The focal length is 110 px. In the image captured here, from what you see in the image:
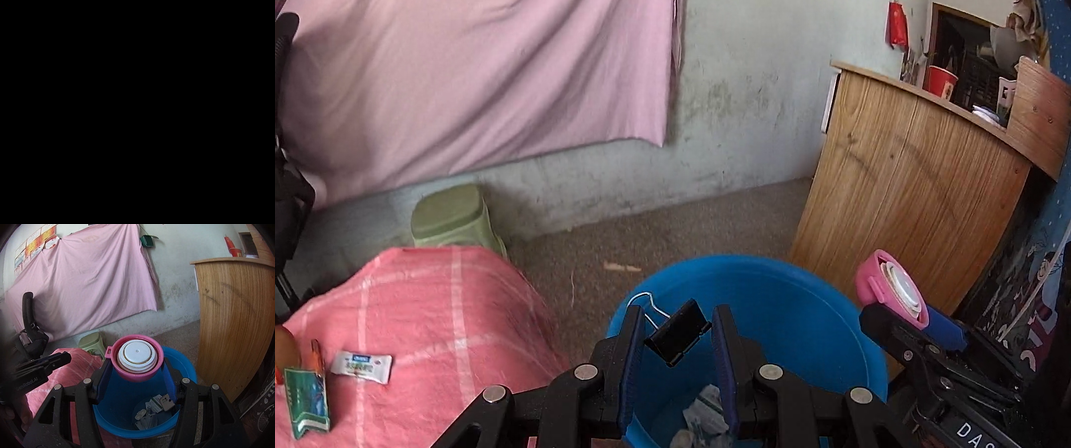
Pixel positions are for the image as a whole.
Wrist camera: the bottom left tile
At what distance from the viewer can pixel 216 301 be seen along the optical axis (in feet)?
1.081

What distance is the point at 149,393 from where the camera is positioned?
16.30 inches

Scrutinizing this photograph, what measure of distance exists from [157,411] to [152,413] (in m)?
0.022

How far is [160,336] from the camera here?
1.253 metres

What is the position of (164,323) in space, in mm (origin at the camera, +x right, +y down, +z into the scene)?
(348, -127, 1255)

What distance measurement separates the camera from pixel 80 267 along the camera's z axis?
78.9 cm

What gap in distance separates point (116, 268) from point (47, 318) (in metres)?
0.936

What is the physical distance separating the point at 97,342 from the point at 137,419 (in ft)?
2.369

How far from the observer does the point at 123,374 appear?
0.098m

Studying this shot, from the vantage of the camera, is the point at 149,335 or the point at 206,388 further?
the point at 149,335

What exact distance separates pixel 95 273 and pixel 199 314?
56.47 inches

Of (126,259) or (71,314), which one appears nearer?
(126,259)

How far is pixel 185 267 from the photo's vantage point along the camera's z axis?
100.3 cm

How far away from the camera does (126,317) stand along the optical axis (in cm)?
113.0

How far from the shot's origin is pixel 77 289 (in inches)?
34.23

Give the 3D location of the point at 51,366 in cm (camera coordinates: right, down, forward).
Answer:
(-11.6, 4.5, 10.7)

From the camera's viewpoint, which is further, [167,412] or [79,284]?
[79,284]
